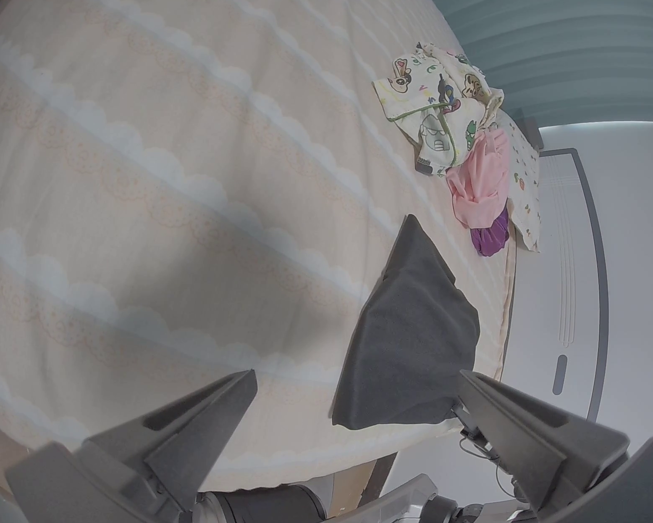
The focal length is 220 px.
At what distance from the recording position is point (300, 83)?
0.492 feet

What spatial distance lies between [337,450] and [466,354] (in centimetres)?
27.2

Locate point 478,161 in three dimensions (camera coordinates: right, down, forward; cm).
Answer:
(23.5, -16.1, 27.5)

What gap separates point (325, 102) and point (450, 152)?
0.586 feet

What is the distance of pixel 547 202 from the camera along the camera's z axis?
0.751 m

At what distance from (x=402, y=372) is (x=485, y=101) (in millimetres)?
414

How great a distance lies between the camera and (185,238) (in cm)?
10.9

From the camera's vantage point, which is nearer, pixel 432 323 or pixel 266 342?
pixel 266 342

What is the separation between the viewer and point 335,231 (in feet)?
0.567

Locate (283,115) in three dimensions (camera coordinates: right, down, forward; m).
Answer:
(-0.034, -0.106, 0.143)

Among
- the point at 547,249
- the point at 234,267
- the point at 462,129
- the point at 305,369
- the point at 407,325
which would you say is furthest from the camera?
the point at 547,249

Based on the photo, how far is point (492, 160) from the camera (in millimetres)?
280

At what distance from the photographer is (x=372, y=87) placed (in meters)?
0.207

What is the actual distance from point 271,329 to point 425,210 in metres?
0.238

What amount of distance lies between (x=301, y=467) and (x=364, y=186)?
0.850 feet

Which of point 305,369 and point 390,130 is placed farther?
point 390,130

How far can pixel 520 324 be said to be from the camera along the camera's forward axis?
2.205 ft

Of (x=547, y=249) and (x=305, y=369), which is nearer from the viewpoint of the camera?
(x=305, y=369)

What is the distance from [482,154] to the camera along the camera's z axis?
26.6cm

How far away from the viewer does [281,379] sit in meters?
0.140

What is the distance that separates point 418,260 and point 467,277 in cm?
25.1

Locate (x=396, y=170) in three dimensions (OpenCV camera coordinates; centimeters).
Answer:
(7.6, -10.4, 22.7)

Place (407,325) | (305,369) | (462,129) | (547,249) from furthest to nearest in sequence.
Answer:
(547,249), (462,129), (407,325), (305,369)
